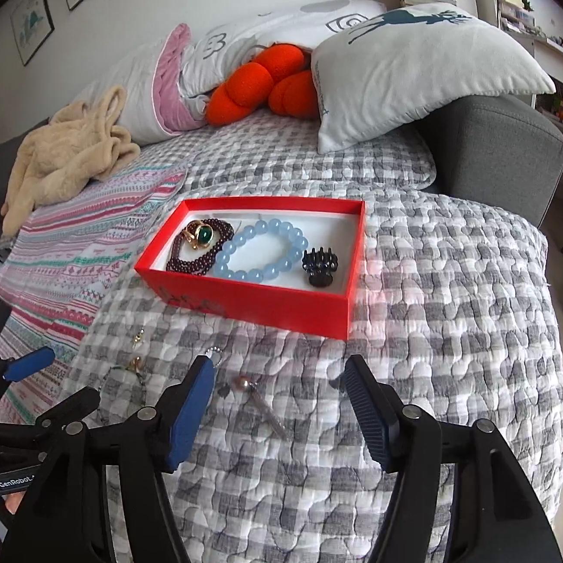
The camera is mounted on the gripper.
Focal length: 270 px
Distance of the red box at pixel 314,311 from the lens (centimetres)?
About 16.9 centimetres from the camera.

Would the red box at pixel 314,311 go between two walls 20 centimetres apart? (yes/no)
Yes.

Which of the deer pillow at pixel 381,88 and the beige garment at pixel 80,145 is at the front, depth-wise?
The deer pillow is closer.

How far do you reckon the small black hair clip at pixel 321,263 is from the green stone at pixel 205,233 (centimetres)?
roughly 11.2 centimetres

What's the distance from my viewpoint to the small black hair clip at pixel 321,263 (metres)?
About 0.174 metres from the camera.

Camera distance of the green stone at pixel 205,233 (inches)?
Maybe 8.9 inches.

